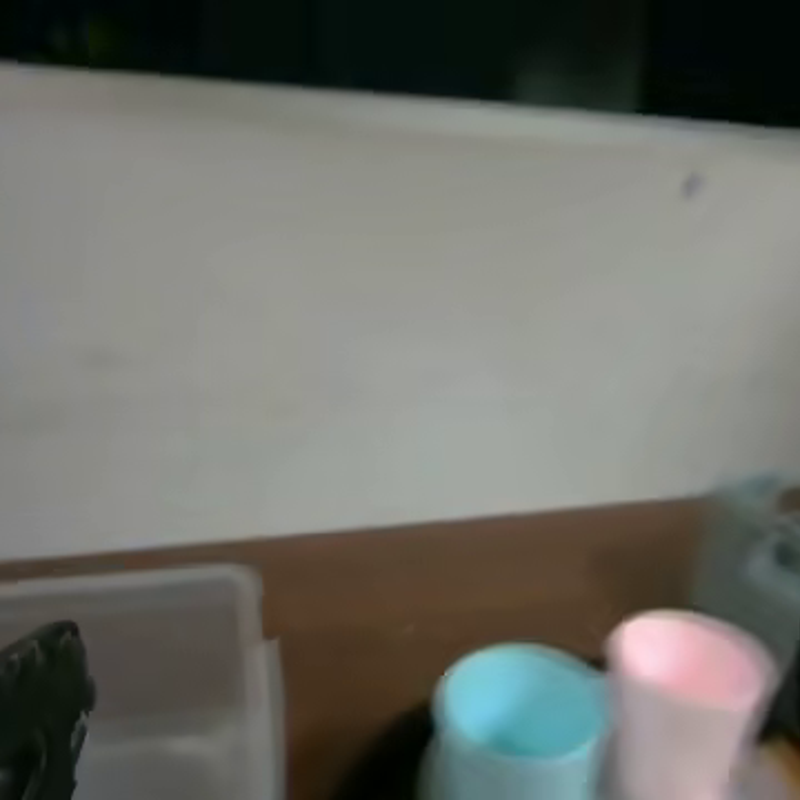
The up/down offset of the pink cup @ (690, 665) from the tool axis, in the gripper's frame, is 21 centimetres down.
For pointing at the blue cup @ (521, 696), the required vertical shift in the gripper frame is down.
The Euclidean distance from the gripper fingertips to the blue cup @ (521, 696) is 28 centimetres.
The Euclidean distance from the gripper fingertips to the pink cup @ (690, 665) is 32 centimetres.
